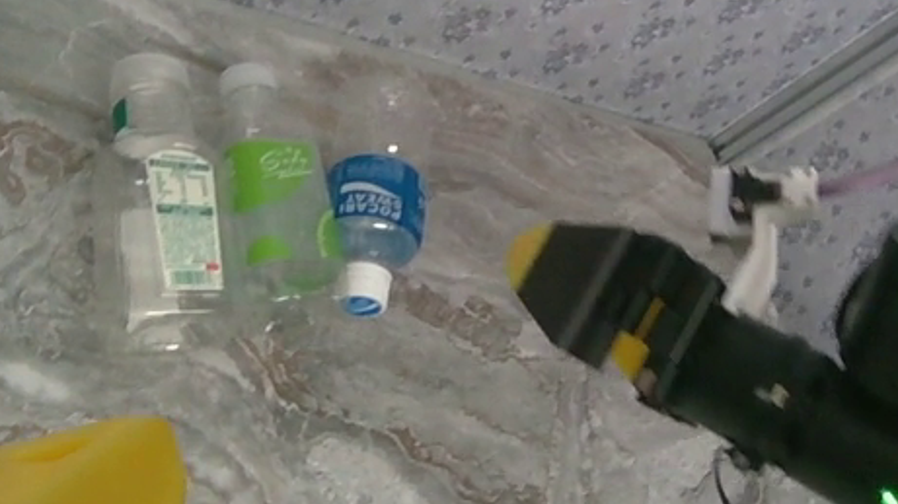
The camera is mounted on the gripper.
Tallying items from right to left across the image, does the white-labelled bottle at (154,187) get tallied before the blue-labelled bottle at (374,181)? no
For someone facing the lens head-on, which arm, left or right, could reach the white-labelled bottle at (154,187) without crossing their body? right
